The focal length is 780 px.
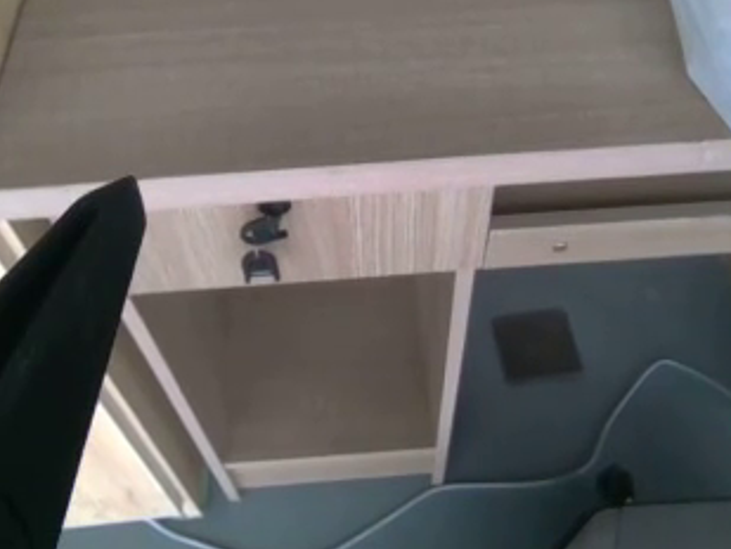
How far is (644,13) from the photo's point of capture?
0.534 m

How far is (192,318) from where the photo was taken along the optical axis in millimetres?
834

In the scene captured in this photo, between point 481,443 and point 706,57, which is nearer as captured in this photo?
point 706,57

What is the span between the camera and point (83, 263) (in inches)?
4.49

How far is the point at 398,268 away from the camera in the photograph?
0.577m

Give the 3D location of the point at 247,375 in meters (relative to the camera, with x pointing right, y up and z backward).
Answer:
(-0.156, -0.134, -1.035)

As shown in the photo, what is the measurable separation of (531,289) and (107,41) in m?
0.850

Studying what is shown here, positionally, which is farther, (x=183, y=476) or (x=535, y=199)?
(x=183, y=476)

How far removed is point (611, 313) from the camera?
3.942 ft

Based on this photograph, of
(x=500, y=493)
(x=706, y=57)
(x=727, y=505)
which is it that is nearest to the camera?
(x=706, y=57)

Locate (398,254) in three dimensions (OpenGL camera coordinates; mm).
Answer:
(24, 14, -562)

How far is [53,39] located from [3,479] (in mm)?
504

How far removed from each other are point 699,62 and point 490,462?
2.406ft

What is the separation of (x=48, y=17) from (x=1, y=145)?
0.123 m

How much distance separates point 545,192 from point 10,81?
37.5cm

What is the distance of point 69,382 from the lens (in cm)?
10.9

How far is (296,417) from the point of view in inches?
39.55

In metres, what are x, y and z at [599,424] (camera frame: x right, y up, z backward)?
(0.334, -0.214, -1.111)

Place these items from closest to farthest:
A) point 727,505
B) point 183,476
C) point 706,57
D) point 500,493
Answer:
1. point 706,57
2. point 727,505
3. point 183,476
4. point 500,493

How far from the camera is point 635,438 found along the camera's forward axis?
1097mm

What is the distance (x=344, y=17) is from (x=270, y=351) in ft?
1.979

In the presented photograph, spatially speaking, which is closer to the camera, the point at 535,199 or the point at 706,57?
the point at 706,57

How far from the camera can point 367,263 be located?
0.570 metres
